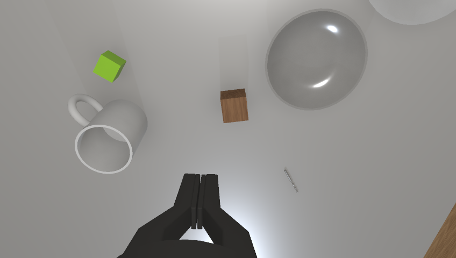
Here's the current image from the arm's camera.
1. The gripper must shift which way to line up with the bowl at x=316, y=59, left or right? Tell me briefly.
That's right.
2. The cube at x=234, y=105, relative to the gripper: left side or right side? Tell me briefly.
From what I can see, right.
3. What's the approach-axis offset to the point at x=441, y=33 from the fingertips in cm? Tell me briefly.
Around 27.0 cm to go.
